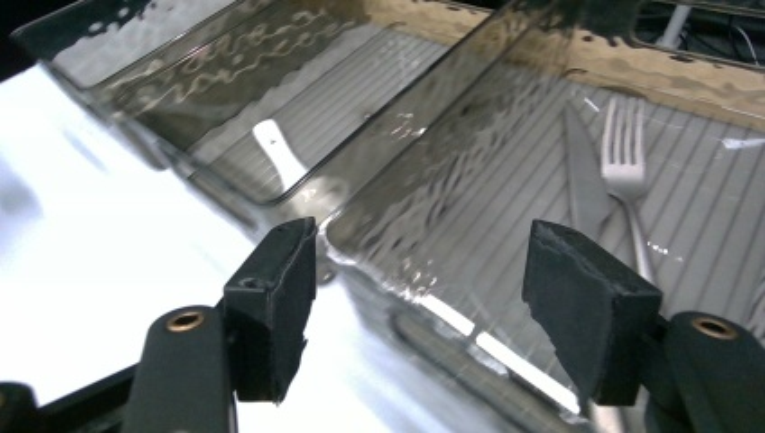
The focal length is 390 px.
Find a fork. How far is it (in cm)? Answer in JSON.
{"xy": [623, 152], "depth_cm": 24.4}
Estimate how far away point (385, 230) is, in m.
0.19
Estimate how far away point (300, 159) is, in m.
0.28
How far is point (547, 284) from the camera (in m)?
0.09
